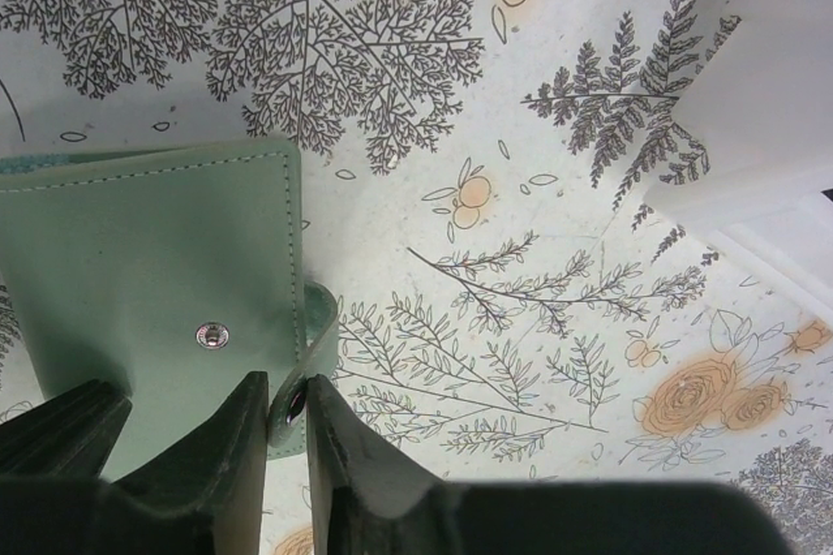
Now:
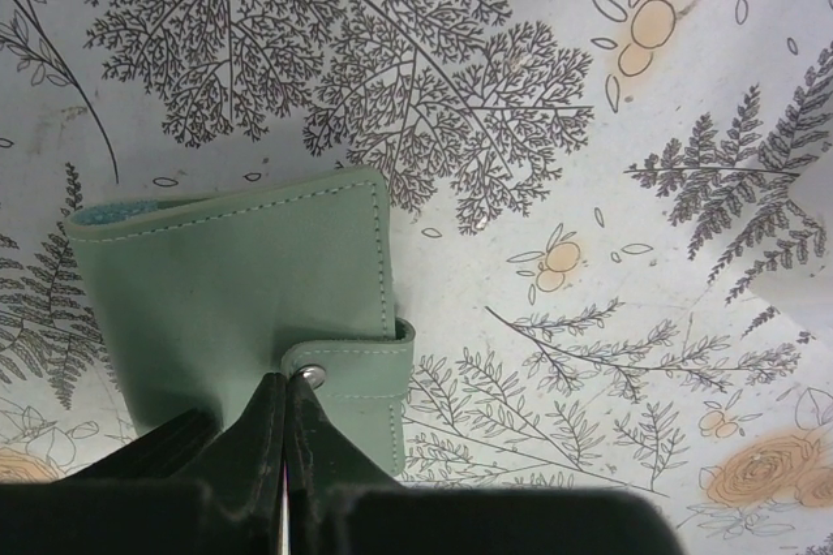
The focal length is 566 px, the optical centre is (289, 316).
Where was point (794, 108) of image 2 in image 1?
[665, 33]
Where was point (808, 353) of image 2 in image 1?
[713, 275]
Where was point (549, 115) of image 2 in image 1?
[443, 48]
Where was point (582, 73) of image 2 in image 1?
[468, 5]
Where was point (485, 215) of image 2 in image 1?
[395, 153]
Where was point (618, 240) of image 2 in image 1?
[525, 171]
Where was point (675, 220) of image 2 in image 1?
[575, 149]
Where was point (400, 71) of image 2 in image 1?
[294, 9]
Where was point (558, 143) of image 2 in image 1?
[455, 77]
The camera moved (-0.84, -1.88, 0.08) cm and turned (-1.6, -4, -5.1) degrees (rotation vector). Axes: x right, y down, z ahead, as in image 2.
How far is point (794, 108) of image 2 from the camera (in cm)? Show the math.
Match in image 1: (665, 33)
Lens distortion: small
Corrected for the turn = (665, 33) rotated by (1.6, 4, 5.1) degrees = (757, 36)
Shift in y = 36 − 108 = -72 px
Pixels from centre = 36 − 316 = -280 px
Depth = (focal length × move down − pixels from centre × move ahead) ÷ shift = (566 × (-1.88) − (-280) × 0.08) ÷ (-72) = (-1064.08 − (-22.4)) ÷ (-72) = -1041.68 ÷ (-72) = 14.5 cm
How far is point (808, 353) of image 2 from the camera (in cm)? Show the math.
Match in image 1: (713, 275)
Lens distortion: small
Corrected for the turn = (713, 275) rotated by (1.6, 4, 5.1) degrees = (782, 298)
Shift in y = 298 − 353 = -55 px
Pixels from centre = 298 − 316 = -18 px
Depth = (focal length × move down − pixels from centre × move ahead) ÷ shift = (566 × (-1.88) − (-18) × 0.08) ÷ (-55) = (-1064.08 − (-1.44)) ÷ (-55) = -1062.64 ÷ (-55) = 19.3 cm
